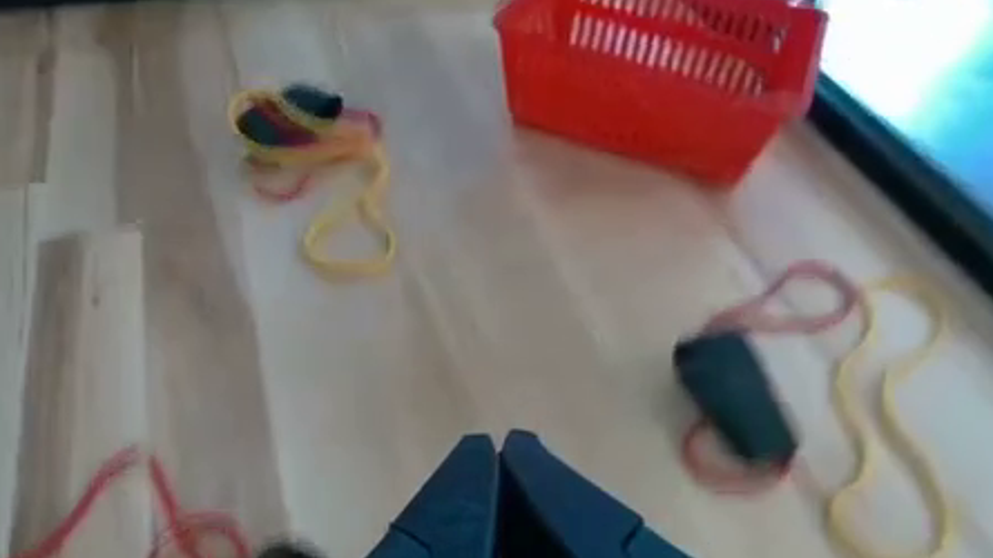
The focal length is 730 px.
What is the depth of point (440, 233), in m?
0.336
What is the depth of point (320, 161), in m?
0.365
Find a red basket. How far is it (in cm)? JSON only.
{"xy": [657, 103], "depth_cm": 34.5}
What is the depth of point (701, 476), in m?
0.260
